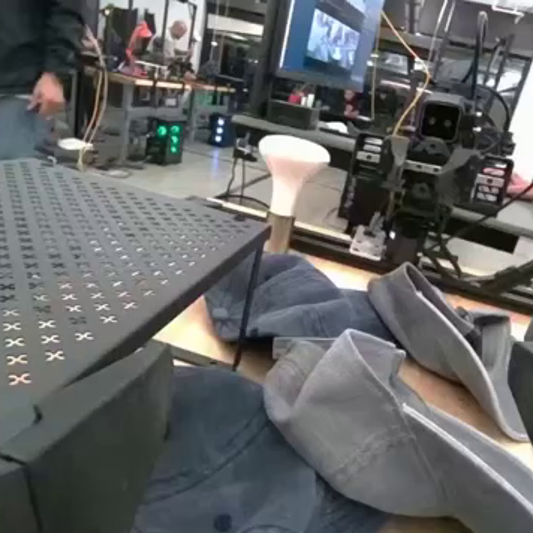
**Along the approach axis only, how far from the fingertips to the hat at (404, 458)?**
13 cm

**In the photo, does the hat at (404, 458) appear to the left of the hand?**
No

